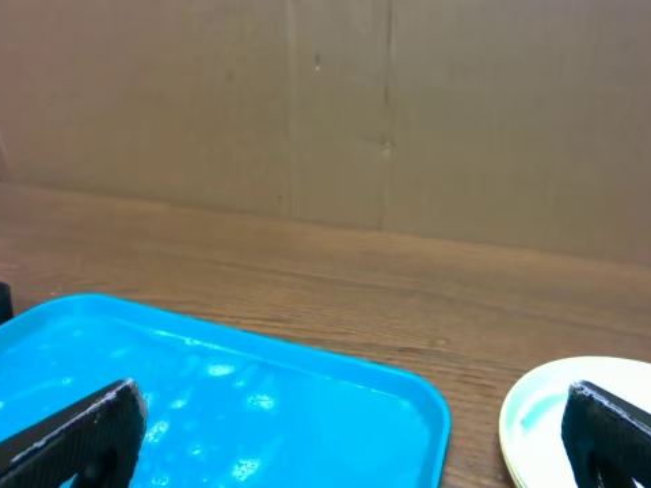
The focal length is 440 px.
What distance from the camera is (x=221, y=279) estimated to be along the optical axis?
53.1 centimetres

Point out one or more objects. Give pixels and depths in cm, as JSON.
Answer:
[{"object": "cardboard wall", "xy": [383, 109], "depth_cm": 58.3}]

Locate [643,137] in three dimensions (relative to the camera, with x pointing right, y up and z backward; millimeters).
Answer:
(367, 123, -482)

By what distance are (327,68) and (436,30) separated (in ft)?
0.489

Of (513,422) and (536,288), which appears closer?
(513,422)

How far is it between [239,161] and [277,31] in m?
0.201

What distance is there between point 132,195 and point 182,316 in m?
0.466

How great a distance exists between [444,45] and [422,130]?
10.6 centimetres

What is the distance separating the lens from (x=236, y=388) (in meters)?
0.359

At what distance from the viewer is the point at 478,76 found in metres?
0.525

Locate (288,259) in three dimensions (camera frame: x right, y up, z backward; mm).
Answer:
(-47, -20, -576)

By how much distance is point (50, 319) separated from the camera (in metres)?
0.451

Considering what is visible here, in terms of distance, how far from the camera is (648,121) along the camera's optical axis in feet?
1.556

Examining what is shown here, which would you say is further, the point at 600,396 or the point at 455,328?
the point at 455,328

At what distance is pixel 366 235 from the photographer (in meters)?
0.639

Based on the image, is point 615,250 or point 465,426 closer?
point 465,426

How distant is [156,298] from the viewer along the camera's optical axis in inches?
19.44

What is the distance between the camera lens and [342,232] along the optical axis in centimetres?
65.1
